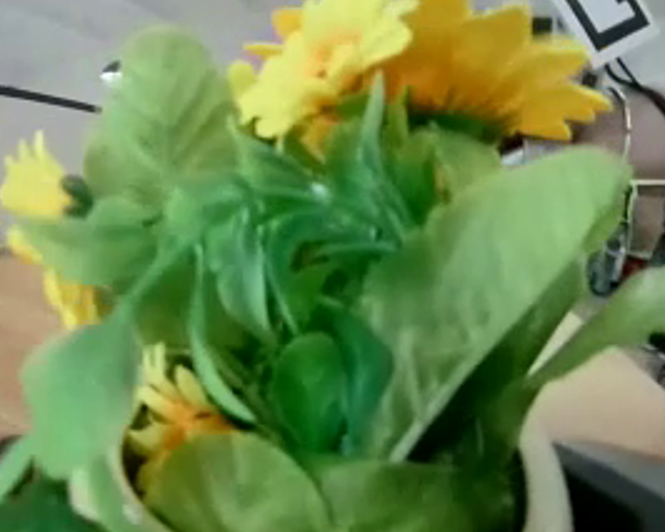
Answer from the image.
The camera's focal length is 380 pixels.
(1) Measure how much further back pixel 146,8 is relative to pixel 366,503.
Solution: 4.329 metres.
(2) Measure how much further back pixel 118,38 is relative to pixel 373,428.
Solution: 4.752 metres.
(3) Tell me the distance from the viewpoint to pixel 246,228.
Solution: 0.082 metres.
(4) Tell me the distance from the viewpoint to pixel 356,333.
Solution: 0.078 metres.
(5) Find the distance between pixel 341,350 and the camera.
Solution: 0.079 metres.
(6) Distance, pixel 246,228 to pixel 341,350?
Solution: 0.034 metres.
